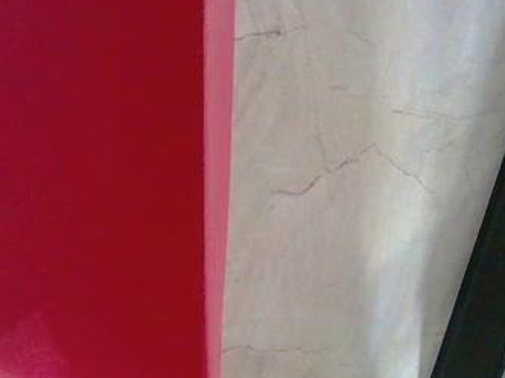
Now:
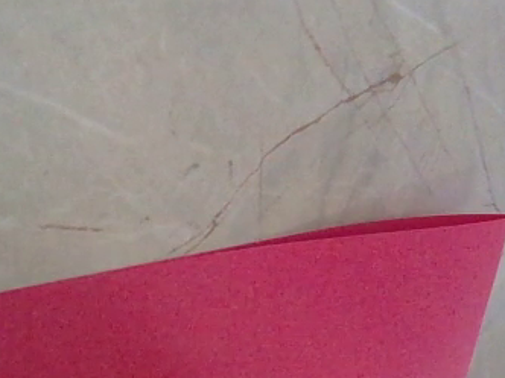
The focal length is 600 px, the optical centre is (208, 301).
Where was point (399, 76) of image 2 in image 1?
[279, 32]
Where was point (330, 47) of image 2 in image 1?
[251, 0]
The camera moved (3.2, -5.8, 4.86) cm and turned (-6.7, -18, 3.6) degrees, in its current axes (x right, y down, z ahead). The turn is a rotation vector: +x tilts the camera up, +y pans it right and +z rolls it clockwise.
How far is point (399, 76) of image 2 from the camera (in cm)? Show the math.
In image 1: (279, 32)
Lens distortion: small
Without the rotation = (279, 32) rotated by (6.7, 18, -3.6) degrees = (474, -99)
Shift in y = -99 - 76 = -175 px
Pixels from centre = -99 - 301 = -400 px
Depth = (focal length · move down - pixels from centre · move ahead) / shift = (600 · (-5.8) - (-400) · 4.86) / (-175) = (-3480 - (-1944)) / (-175) = -1536 / (-175) = 8.8 cm
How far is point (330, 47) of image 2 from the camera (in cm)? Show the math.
In image 1: (251, 0)
Lens distortion: small
Without the rotation = (251, 0) rotated by (6.7, 18, -3.6) degrees = (437, -130)
Shift in y = -130 - 47 = -177 px
Pixels from centre = -130 - 301 = -431 px
Depth = (focal length · move down - pixels from centre · move ahead) / shift = (600 · (-5.8) - (-431) · 4.86) / (-177) = (-3480 - (-2094.66)) / (-177) = -1385.34 / (-177) = 7.8 cm
